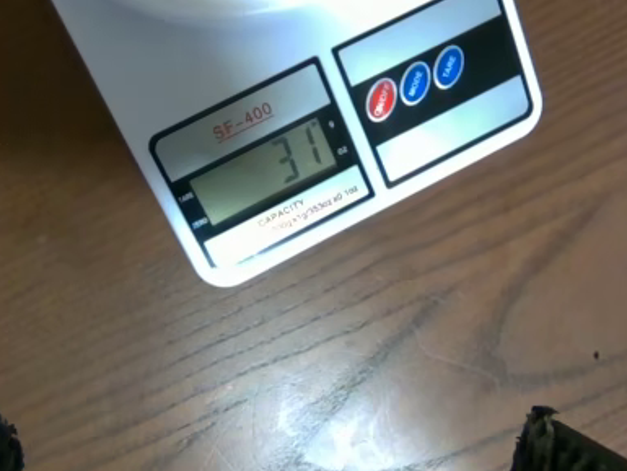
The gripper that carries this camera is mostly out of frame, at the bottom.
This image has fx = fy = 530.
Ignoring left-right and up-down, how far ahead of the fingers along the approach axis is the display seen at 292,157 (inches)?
4.7 in
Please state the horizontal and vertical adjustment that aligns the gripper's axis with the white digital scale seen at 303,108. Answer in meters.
right 0.011 m, then up 0.038 m
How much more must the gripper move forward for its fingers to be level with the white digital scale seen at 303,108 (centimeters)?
12.3 cm
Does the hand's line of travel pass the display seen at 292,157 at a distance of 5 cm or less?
yes
